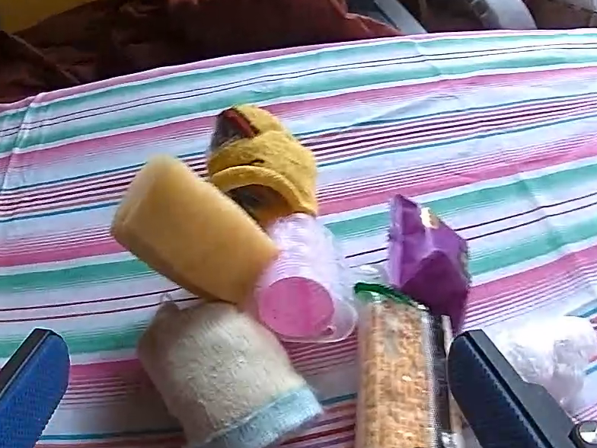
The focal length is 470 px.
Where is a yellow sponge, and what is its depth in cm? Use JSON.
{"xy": [190, 236], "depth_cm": 18.2}
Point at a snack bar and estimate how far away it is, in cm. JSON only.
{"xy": [400, 411], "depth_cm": 16.3}
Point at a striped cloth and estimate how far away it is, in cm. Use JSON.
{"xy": [572, 149], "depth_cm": 28.8}
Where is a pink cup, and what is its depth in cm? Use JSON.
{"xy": [306, 289], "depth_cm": 19.0}
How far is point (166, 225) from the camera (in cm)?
17.9
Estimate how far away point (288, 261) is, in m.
0.198
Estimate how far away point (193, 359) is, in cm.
17.8
